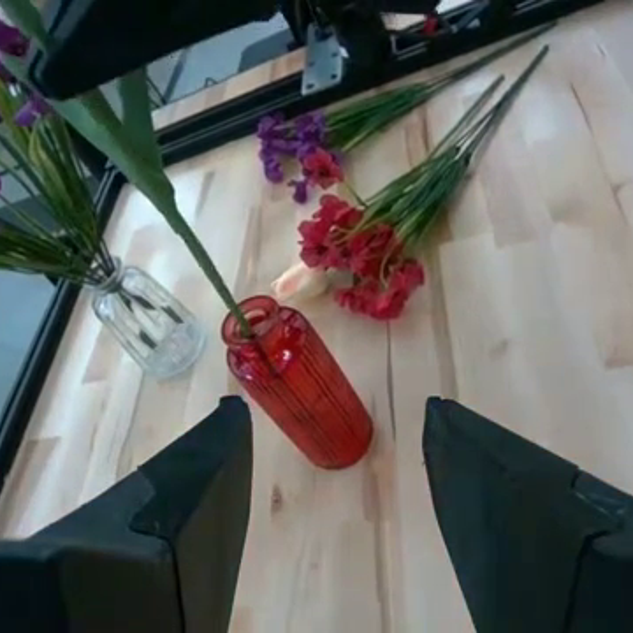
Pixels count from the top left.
Q: How far is the red vase at (298, 382) in front of your fingers, counting only the direction they point? In cm, please.
A: 18.8 centimeters
Q: Give the lateral move that would center the gripper on the red vase at (298, 382). In cm, please.
A: Left 0.5 centimeters
